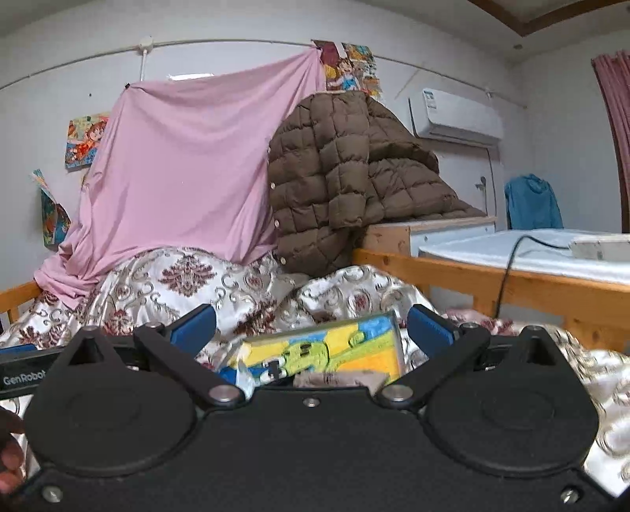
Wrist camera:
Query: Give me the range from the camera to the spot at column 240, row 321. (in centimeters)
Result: 68.9 centimeters.
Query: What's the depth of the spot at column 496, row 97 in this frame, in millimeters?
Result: 1928 millimeters.
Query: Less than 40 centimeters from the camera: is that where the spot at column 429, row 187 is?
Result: Nope.
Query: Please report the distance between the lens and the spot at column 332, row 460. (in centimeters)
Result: 4.1 centimeters.
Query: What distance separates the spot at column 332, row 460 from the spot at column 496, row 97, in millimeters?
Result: 2751 millimeters.
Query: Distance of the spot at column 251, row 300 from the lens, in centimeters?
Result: 74.8 centimeters.
